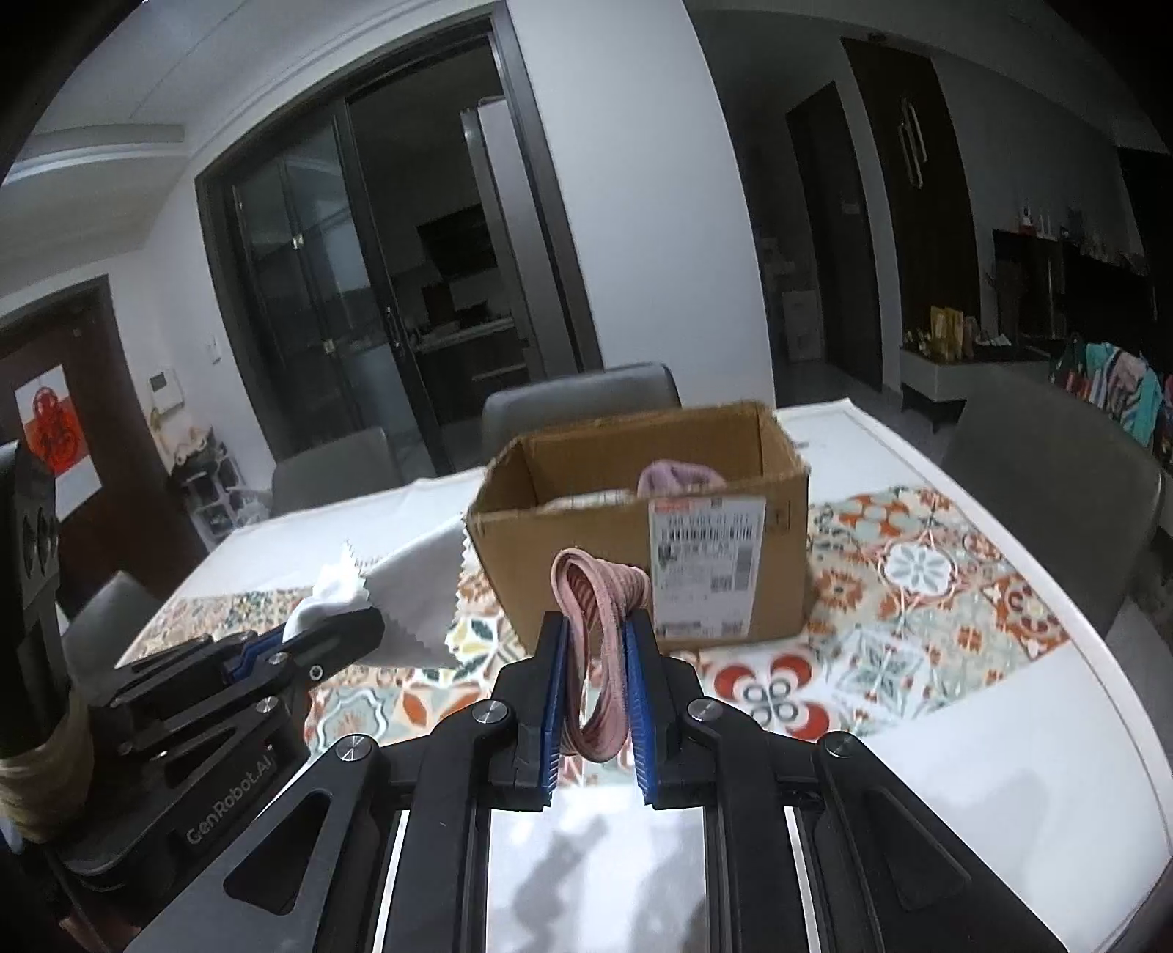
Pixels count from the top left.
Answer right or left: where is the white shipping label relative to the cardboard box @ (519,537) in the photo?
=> right
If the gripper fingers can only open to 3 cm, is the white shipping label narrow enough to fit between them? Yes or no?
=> no
